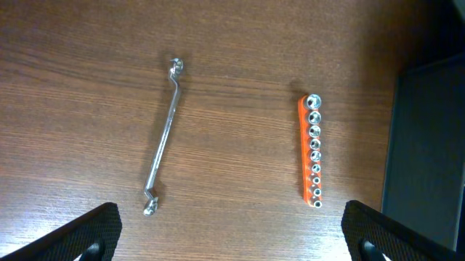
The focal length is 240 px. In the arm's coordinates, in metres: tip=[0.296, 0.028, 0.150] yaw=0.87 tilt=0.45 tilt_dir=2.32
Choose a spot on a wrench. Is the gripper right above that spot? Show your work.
Wrench: at (178, 64)
Where the gripper would land: (222, 160)
Error right in the image ~ -0.047 m
Error up in the image ~ 0.100 m
Image right, in the arm's axes = (cos(yaw), sin(yaw)) = (cos(0.87), sin(0.87)) = (0.645, 0.764)
Image up, in the arm's axes = (-sin(yaw), cos(yaw)) = (-0.764, 0.645)
Move = error right * image right + error up * image up = -0.047 * (0.645, 0.764) + 0.100 * (-0.764, 0.645) = (-0.107, 0.029) m
New position = tip + move = (0.296, 0.028) + (-0.107, 0.029) = (0.189, 0.057) m
Length of the move = sqrt((-0.107)**2 + 0.029**2) = 0.111 m
Lined up (within 0.02 m)? 0.111 >= 0.02, so no
